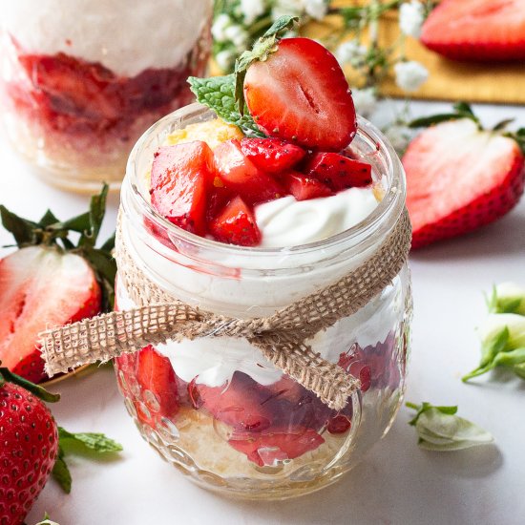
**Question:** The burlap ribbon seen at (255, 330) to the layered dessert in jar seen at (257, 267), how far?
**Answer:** 1.6 centimetres

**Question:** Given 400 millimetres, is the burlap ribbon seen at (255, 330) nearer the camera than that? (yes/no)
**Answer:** yes

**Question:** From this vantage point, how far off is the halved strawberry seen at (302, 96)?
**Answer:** 36.5 centimetres

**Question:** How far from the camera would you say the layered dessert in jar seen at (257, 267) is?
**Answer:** 34.3 centimetres

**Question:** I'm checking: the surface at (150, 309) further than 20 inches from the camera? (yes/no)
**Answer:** no

